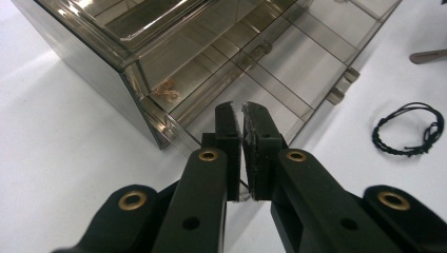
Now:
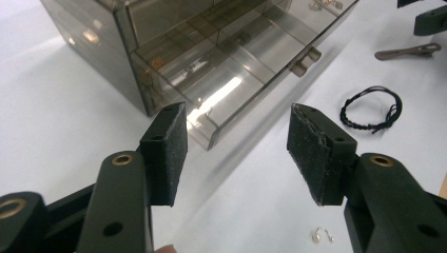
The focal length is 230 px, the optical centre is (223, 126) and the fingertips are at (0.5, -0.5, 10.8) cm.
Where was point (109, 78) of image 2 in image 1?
[112, 103]
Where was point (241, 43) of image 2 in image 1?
[261, 55]
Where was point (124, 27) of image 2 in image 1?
[134, 80]
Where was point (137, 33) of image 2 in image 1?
[149, 79]
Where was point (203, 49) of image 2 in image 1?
[225, 70]
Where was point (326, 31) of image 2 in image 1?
[366, 45]
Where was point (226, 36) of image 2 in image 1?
[245, 54]
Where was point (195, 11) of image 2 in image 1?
[217, 33]
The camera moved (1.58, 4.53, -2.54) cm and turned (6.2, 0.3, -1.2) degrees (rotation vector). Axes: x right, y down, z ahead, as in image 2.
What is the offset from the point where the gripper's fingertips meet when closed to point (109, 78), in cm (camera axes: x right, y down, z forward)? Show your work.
In image 1: (112, 103)
Lens distortion: small
Corrected for the turn = (112, 103) rotated by (-6.2, -0.3, 1.2) degrees = (111, 126)
Disparity in y = 126 - 78 = 48 px
Pixels from centre = 126 - 126 = 0 px
Depth = (focal length * move down - pixels from centre * move ahead) / disparity = (230 * 4.53 - 0 * (-2.54)) / 48 = (1041.9 - 0) / 48 = 1041.9 / 48 = 21.7 cm
Right of the camera ≈ -10.9 cm
Down from the camera ≈ -4.6 cm
From the fingertips = (right, down, depth) - fingertips = (-10.9, -4.6, 21.7) - (0.5, -0.5, 10.8) = (-11.4, -4.1, 10.9) cm
Is that point where the fingertips would close? no
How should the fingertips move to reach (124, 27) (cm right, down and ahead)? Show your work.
In image 1: (134, 80)
Lens distortion: small
Corrected for the turn = (134, 80) rotated by (-6.2, -0.3, 1.2) degrees = (135, 104)
Disparity in y = 104 - 27 = 77 px
Pixels from centre = 104 - 126 = -22 px
Depth = (focal length * move down - pixels from centre * move ahead) / disparity = (230 * 4.53 - (-22) * (-2.54)) / 77 = (1041.9 - 55.88) / 77 = 986.02 / 77 = 12.8 cm
Right of the camera = (x - centre x) * depth / focal length = (124 - 223) * 12.8 / 230 = -5.5 cm
Down from the camera = (y - centre y) * depth / focal length = (27 - 126) * 12.8 / 230 = -5.5 cm
From the fingertips = (right, down, depth) - fingertips = (-5.5, -5.5, 12.8) - (0.5, -0.5, 10.8) = (-6.0, -5.0, 2.0) cm
Is that point where the fingertips would close? no
